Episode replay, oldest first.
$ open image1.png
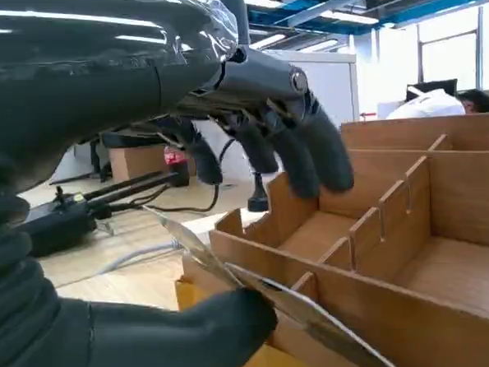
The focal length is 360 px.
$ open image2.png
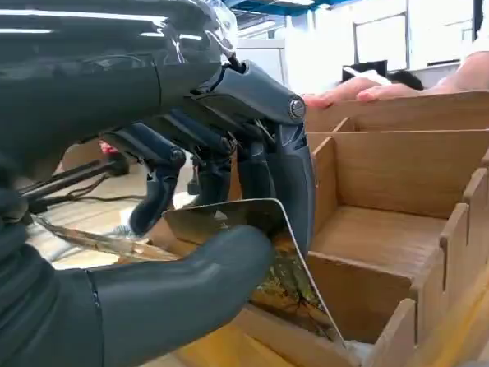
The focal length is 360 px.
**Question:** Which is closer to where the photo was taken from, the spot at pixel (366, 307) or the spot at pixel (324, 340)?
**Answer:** It looks like the spot at pixel (324, 340) is nearer.

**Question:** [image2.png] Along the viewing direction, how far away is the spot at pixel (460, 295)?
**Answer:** It's roughly 136 millimeters from the lens.

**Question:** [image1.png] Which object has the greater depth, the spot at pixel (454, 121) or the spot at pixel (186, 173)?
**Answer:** The spot at pixel (186, 173), it's more distant.

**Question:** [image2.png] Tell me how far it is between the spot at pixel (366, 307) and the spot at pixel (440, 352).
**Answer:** approx 34 millimeters

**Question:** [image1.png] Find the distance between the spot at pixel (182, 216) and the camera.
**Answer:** 609 millimeters.

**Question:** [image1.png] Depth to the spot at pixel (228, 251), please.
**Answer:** Estimated at 205 millimeters.

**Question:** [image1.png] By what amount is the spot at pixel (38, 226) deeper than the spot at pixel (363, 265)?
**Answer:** Depth difference is 304 millimeters.

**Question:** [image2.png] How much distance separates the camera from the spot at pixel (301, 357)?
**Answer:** Roughly 118 millimeters from the viewpoint.

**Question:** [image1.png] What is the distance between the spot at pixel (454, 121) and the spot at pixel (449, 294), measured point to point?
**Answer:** My estimate is 99 millimeters.

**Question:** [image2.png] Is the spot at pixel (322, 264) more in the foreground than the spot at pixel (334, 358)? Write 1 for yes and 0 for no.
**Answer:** 0

